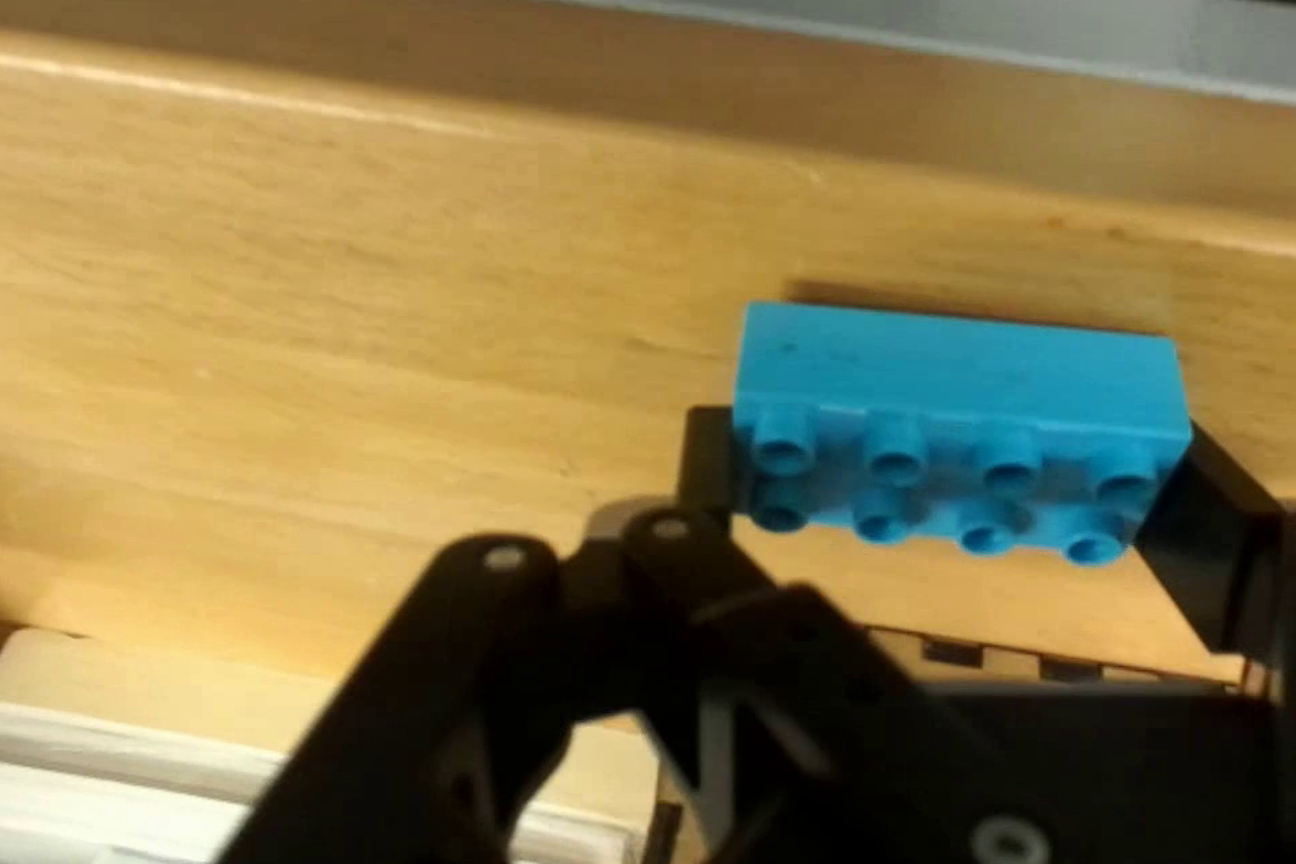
What's the real length of the block at pixel [987, 436], longest dimension (m)?
0.063 meters

need width of the block at pixel [987, 436]
Report lengths in m.
0.034 meters

Distance of the block at pixel [987, 436] from the lens (m)?
0.141 meters

